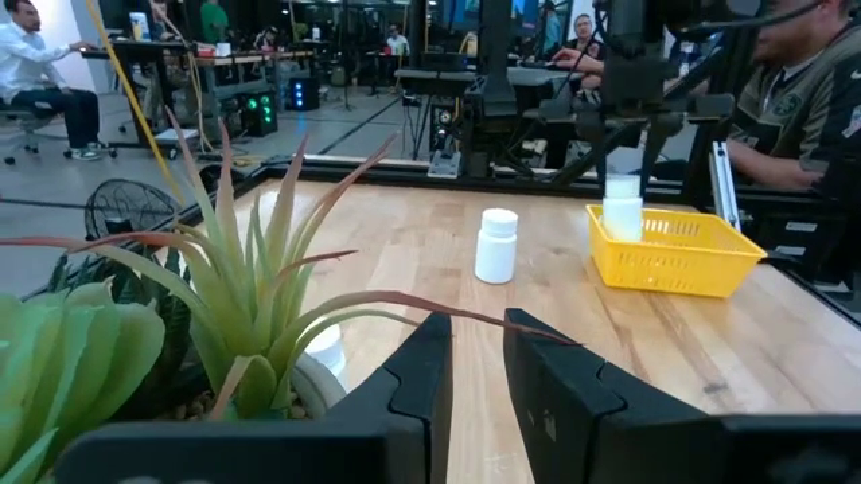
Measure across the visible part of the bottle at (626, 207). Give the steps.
Real size ≈ 4.0 cm
Endpoints: (603, 207), (642, 207)
Size in pixels = 642 - 603 = 39 px
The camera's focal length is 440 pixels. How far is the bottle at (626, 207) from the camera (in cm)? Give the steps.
Distance = focal length · real size / size in pixels = 440 · 4.0 / 39 = 45.1 cm
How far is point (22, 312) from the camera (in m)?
0.097
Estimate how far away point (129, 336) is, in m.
0.107
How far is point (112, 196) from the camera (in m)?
1.929
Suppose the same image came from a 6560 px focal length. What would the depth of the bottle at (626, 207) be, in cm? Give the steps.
Distance = focal length · real size / size in pixels = 6560 · 4.0 / 39 = 672.8 cm
